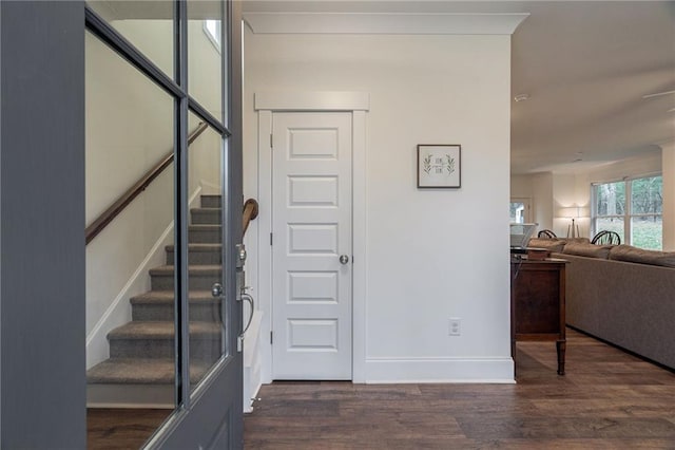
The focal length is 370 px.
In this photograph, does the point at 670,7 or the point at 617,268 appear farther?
the point at 617,268

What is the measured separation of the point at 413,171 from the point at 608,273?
7.79ft

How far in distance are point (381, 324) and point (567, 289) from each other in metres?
2.67

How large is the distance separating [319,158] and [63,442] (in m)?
2.49

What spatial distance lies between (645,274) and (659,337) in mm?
521

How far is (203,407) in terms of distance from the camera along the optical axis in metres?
0.87

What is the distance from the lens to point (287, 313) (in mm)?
2805

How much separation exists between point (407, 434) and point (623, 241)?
820cm

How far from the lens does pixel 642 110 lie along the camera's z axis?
4633mm

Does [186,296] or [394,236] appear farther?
[394,236]

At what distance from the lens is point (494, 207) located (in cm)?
279

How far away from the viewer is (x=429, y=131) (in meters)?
2.79

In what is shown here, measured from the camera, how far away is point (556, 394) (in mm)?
2604

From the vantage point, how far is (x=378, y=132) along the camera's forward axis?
9.14 ft

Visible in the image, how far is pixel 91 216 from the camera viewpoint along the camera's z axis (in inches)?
24.0

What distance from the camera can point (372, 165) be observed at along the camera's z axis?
2.79 metres

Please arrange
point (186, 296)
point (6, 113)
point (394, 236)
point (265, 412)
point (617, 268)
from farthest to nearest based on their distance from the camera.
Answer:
1. point (617, 268)
2. point (394, 236)
3. point (265, 412)
4. point (186, 296)
5. point (6, 113)

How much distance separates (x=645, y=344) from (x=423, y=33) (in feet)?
10.5

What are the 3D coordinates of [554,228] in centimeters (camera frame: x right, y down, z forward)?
(537, 9, 926)

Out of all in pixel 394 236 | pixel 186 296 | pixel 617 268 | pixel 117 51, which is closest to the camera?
pixel 117 51

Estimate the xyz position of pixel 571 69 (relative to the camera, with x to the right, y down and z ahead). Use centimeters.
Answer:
(219, -146, 351)

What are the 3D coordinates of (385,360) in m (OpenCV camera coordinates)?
(0.36, 1.01, 2.78)
